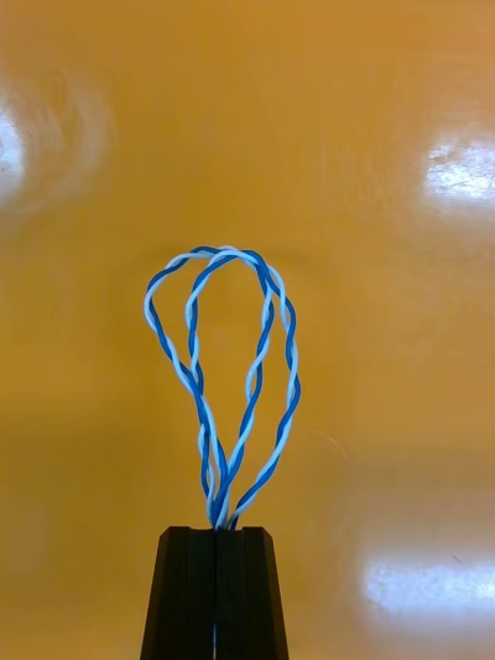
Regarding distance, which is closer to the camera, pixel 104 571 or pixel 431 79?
pixel 431 79

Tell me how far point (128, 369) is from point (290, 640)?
0.342ft

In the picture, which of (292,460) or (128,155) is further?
(292,460)

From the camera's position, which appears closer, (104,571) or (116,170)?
(116,170)

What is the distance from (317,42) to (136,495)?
0.133 metres

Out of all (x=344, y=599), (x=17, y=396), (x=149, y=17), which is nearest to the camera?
(x=149, y=17)

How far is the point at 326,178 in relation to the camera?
0.410 feet

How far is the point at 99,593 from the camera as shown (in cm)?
15.5

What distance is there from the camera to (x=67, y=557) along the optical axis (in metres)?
0.151

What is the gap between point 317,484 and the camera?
0.148 meters

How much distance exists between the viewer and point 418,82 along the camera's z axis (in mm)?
120

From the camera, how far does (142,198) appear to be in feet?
0.406

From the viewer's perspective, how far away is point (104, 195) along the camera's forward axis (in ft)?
0.404

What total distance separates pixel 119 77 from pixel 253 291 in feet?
0.209

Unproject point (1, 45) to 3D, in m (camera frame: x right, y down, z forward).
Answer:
(-0.060, -0.070, 0.112)

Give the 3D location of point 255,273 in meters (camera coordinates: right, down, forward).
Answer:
(0.002, -0.015, 0.130)

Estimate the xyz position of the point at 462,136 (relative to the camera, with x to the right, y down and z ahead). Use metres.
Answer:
(0.054, -0.049, 0.124)

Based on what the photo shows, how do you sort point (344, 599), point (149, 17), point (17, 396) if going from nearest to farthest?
point (149, 17) → point (17, 396) → point (344, 599)

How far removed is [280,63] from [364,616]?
0.165 meters

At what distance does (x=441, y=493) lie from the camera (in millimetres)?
151

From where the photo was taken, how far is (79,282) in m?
0.129

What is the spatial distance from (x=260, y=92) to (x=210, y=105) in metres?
0.013
